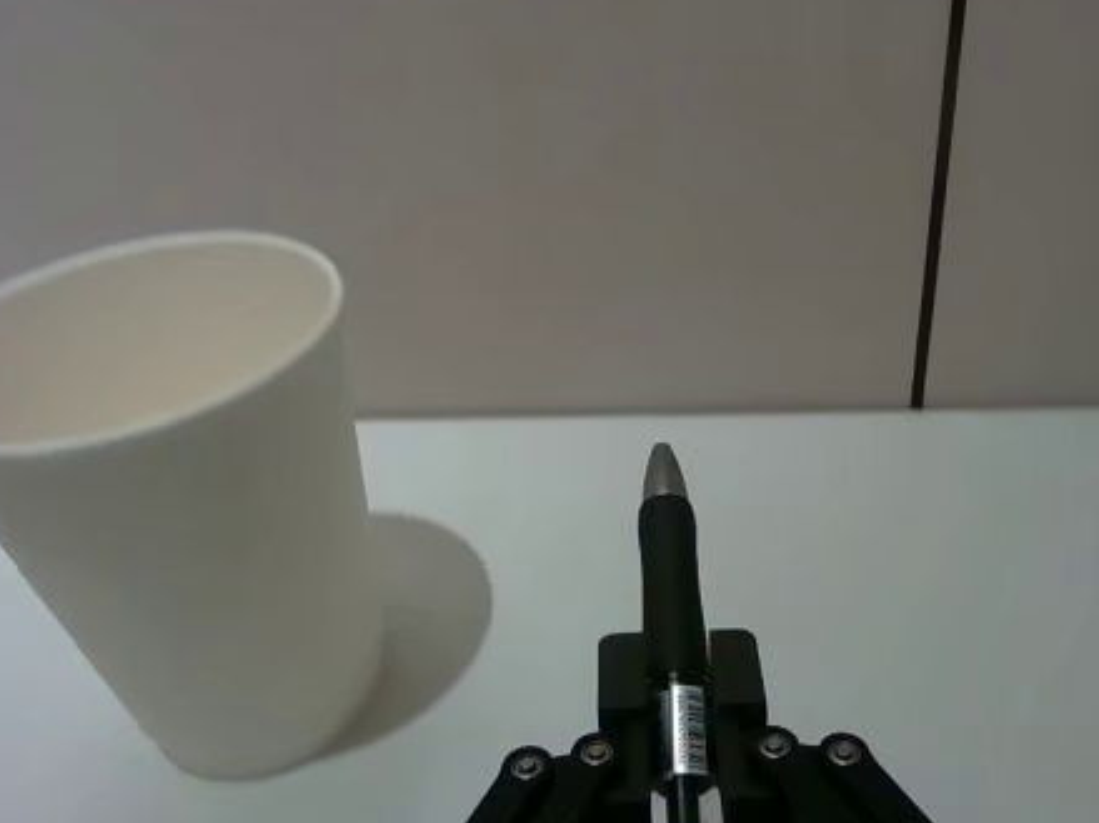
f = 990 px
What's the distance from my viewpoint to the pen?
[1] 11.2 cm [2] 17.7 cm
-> [2] 17.7 cm
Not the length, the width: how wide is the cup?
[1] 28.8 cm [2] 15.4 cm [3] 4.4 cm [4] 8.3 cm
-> [4] 8.3 cm
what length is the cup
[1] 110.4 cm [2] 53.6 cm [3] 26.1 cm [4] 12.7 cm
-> [4] 12.7 cm
